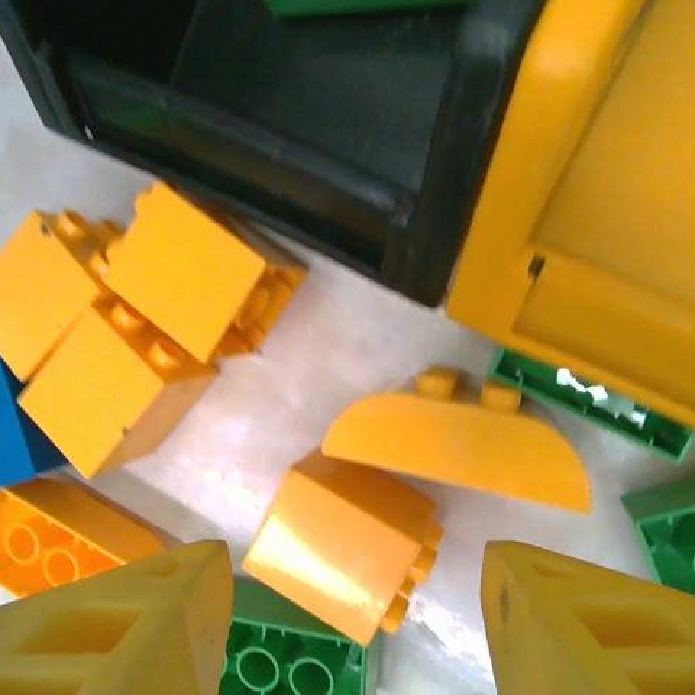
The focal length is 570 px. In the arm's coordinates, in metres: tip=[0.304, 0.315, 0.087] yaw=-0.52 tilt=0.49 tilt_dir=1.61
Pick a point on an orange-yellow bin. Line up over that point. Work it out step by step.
Orange-yellow bin: pixel (645, 216)
Going straight down, the gripper lands at: (427, 464)
Gap right in the picture ~ 0.057 m
Gap up in the picture ~ 0.068 m
Picture right, in the arm's axes = (cos(yaw), sin(yaw)) = (cos(-0.52), sin(-0.52)) = (0.868, -0.497)
Picture up, in the arm's axes = (-sin(yaw), cos(yaw)) = (0.497, 0.868)
Move = gap right * picture right + gap up * picture up = 0.057 * (0.868, -0.497) + 0.068 * (0.497, 0.868) = (0.083, 0.031) m
New position = tip + move = (0.304, 0.315) + (0.083, 0.031) = (0.387, 0.346) m
Length of the move = sqrt(0.083**2 + 0.031**2) = 0.089 m
Lined up before the move (within 0.02 m)? 0.089 >= 0.02, so no
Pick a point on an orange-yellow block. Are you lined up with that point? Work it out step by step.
Orange-yellow block: pixel (340, 546)
Going straight down, the gripper lands at: (427, 464)
Gap right in the picture ~ -0.017 m
Gap up in the picture ~ -0.014 m
Picture right, in the arm's axes = (cos(yaw), sin(yaw)) = (cos(-0.52), sin(-0.52)) = (0.868, -0.497)
Picture up, in the arm's axes = (-sin(yaw), cos(yaw)) = (0.497, 0.868)
Move = gap right * picture right + gap up * picture up = -0.017 * (0.868, -0.497) + (-0.014) * (0.497, 0.868) = (-0.022, -0.004) m
New position = tip + move = (0.304, 0.315) + (-0.022, -0.004) = (0.282, 0.311) m
Length of the move = sqrt((-0.022)**2 + (-0.004)**2) = 0.022 m
Lined up (within 0.02 m)? 0.022 >= 0.02, so no
